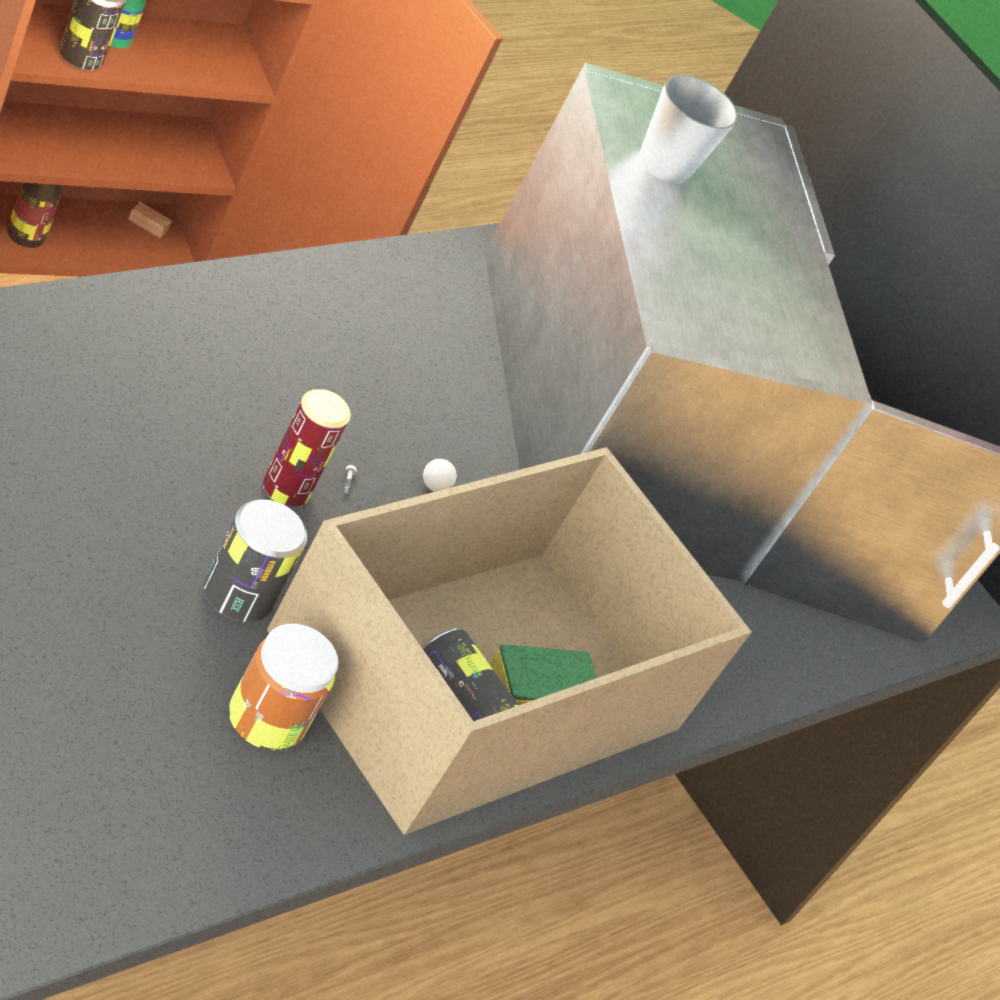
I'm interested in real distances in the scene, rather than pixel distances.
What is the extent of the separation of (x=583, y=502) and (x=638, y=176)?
384 mm

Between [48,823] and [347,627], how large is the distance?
0.340 metres

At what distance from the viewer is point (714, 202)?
2524mm

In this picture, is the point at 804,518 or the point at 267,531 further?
the point at 804,518

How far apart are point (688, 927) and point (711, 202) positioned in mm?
1075

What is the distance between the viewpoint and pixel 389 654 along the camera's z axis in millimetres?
2090

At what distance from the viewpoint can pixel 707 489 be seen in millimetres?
2453

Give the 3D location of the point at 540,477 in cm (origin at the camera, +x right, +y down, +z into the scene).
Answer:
(4.2, -2.3, 231.0)

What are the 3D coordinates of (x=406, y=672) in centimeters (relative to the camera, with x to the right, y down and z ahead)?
(-8.7, 16.1, 207.6)

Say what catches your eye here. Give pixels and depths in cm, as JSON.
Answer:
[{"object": "can", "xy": [255, 560], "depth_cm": 216.3}]

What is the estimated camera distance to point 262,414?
244.5 centimetres

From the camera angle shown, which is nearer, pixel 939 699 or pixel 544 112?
pixel 939 699

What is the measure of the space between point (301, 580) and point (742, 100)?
3.557 ft

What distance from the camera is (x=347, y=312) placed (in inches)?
103.14

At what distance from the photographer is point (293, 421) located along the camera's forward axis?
2.301m

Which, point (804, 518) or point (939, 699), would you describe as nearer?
point (804, 518)

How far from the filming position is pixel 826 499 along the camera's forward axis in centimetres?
247.3

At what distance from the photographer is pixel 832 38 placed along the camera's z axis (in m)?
2.783
